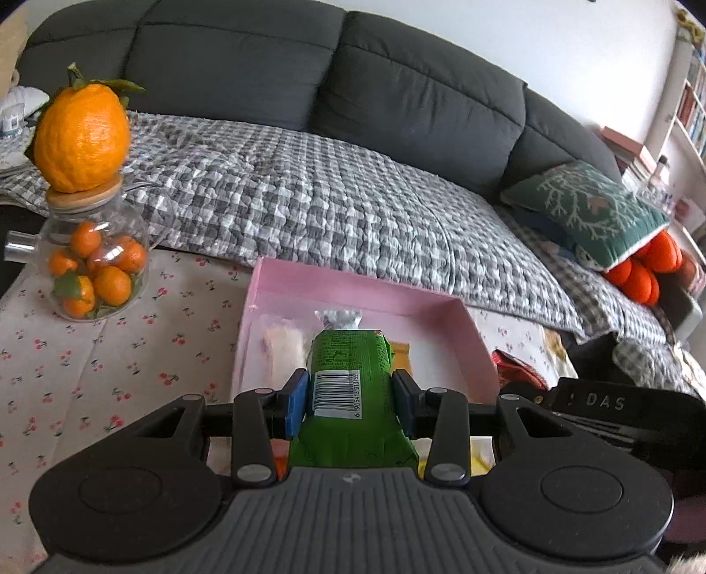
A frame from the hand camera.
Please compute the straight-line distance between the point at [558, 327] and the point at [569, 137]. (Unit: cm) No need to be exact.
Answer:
approximately 79 cm
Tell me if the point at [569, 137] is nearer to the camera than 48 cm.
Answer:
no
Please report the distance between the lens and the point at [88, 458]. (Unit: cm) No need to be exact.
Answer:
approximately 5 cm
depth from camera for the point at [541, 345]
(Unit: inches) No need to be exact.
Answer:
approximately 18 in
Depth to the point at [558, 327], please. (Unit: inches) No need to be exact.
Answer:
approximately 19 in
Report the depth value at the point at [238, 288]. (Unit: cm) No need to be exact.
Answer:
approximately 35 cm
